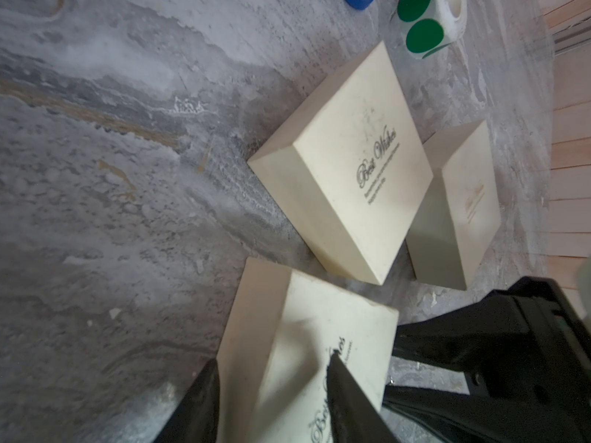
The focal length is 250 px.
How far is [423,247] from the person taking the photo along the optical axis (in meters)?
0.199

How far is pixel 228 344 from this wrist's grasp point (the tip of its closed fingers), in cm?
2.2

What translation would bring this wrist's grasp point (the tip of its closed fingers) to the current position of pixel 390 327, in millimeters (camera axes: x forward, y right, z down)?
(29, 54, -5)

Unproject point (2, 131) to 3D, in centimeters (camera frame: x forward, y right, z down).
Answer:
(6.6, -8.7, -2.5)

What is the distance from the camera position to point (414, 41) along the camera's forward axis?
20.0 cm

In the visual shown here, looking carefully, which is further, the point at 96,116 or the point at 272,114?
the point at 272,114

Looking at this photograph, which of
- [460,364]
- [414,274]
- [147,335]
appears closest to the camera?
[147,335]

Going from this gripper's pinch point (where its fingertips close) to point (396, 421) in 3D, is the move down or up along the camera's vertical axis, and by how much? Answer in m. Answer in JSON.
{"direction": "down", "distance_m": 0.096}

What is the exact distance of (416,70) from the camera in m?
0.217

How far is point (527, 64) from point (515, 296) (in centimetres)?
46.5

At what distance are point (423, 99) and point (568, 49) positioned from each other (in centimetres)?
66.0

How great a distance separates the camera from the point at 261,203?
0.122 m

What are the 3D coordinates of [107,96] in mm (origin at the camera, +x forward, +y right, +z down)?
(83, -67, -41)

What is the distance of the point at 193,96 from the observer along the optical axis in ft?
0.334

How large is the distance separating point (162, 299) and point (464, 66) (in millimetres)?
341

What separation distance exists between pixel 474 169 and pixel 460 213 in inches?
1.54

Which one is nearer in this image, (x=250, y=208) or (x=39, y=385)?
(x=39, y=385)

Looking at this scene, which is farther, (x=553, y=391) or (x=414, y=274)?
(x=414, y=274)

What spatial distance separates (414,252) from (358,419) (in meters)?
0.163

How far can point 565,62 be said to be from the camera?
23.92 inches

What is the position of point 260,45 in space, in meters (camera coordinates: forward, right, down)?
(0.123, -0.018, -0.081)

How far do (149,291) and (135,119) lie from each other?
6.1 centimetres

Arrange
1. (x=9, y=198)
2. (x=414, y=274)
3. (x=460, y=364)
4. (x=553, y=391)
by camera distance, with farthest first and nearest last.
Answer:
(x=414, y=274)
(x=460, y=364)
(x=553, y=391)
(x=9, y=198)

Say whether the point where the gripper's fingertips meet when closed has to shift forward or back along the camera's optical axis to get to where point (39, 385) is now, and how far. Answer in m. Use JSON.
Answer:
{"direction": "back", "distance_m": 0.023}

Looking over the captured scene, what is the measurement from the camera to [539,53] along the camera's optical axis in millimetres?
478

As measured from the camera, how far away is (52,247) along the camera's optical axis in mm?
73

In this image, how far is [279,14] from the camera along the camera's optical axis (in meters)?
0.129
